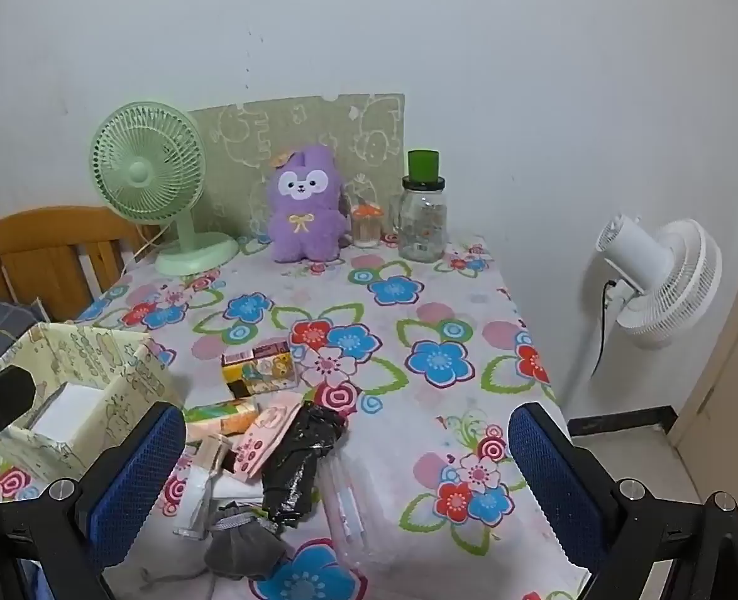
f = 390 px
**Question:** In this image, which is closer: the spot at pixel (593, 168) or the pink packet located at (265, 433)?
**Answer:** The pink packet located at (265, 433)

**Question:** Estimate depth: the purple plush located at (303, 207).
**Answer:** 654 mm

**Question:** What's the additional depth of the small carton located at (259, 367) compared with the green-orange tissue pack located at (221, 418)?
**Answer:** 63 mm

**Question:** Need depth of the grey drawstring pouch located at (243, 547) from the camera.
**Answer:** 222 mm

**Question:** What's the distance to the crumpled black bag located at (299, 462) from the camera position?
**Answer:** 279 mm

